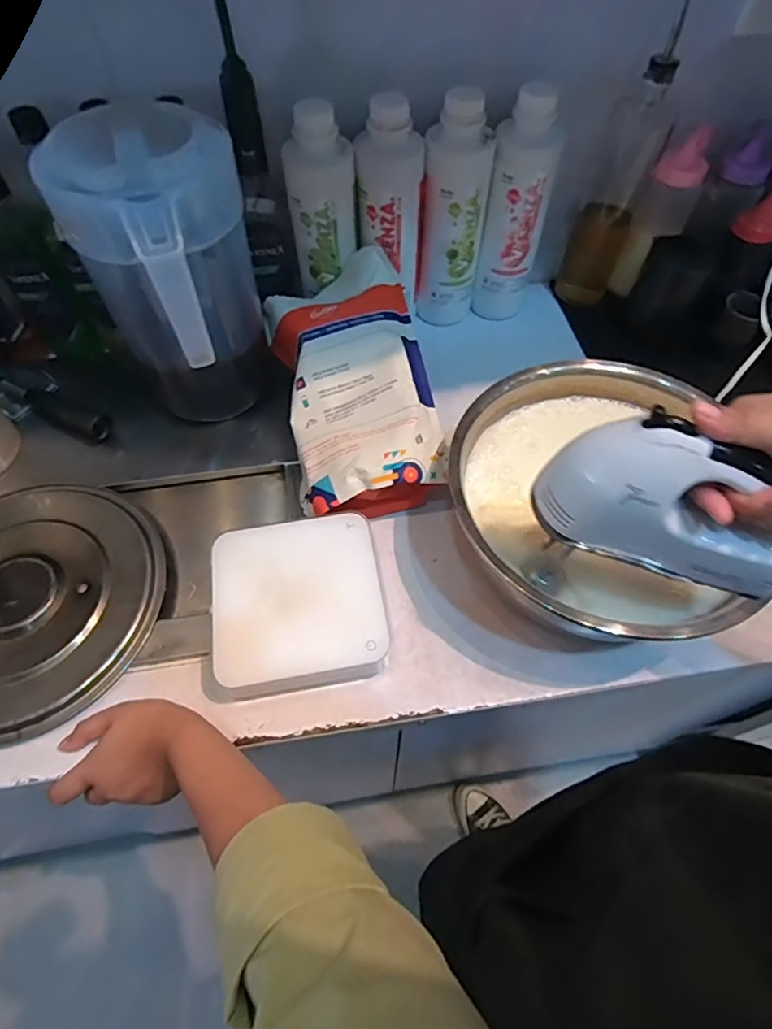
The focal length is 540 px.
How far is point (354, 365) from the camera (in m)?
0.558
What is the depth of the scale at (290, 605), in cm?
51.3
